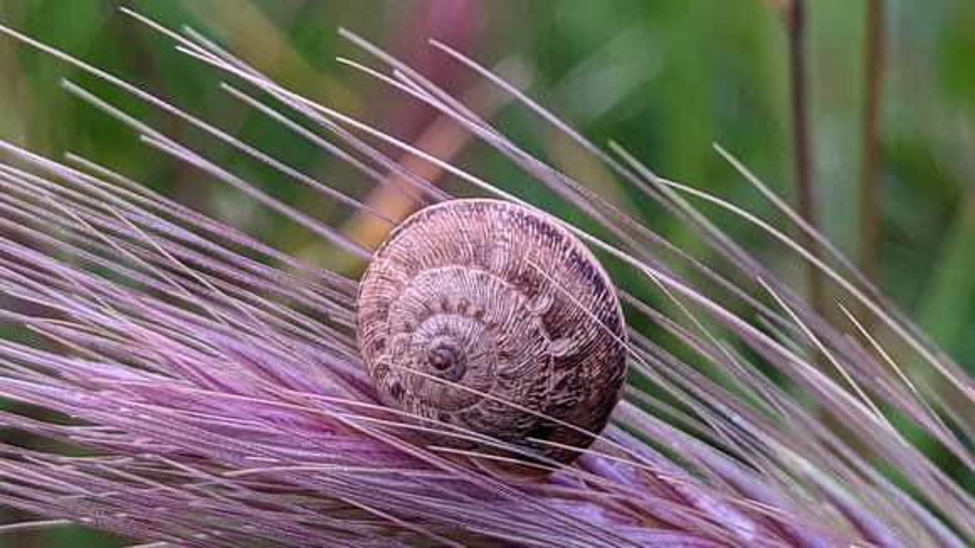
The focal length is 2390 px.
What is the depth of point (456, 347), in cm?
11.9
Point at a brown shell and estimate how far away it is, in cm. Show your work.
Pixel: (493, 325)
Edge pixels: (375, 258), (617, 399)
Size in pixels = √((617 - 375)² + (399 - 258)²) = 280 px
True size ≈ 1.4 cm
Distance from the camera = focal length × true size / size in pixels = 2390 × 1.4 / 280 = 11.9 cm
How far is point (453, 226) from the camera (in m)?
0.120
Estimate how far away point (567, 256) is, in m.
0.120
